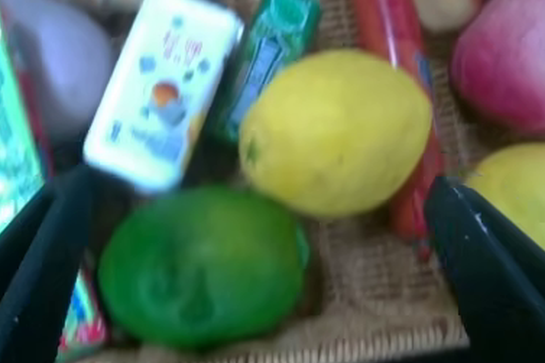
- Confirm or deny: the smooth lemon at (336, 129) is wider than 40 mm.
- Yes
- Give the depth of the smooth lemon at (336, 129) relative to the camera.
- From the viewpoint of this photo, the smooth lemon at (336, 129) is 16.8 cm away.
